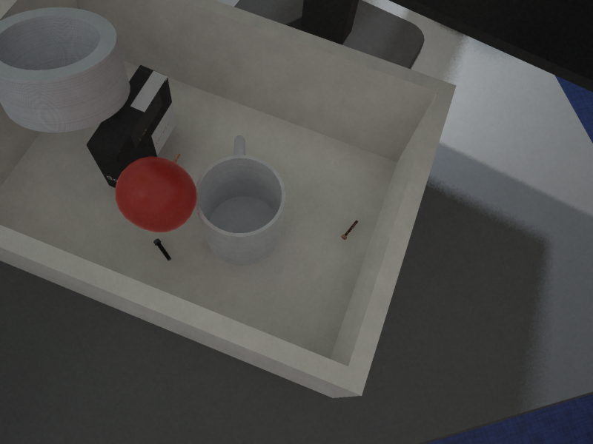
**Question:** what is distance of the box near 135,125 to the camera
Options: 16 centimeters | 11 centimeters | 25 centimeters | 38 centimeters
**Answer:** 38 centimeters

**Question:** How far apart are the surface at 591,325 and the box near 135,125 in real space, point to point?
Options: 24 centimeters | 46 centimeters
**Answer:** 46 centimeters

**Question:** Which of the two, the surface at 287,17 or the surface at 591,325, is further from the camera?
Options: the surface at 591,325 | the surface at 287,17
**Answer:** the surface at 287,17

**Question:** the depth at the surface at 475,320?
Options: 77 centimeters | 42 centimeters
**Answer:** 42 centimeters

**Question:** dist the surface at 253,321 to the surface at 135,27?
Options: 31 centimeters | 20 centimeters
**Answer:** 31 centimeters

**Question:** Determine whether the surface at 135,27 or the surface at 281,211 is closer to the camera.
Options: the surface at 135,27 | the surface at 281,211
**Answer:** the surface at 281,211

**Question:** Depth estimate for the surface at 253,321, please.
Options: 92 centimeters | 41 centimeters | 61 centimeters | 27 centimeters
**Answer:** 41 centimeters

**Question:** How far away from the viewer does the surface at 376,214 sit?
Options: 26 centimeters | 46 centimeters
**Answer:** 46 centimeters

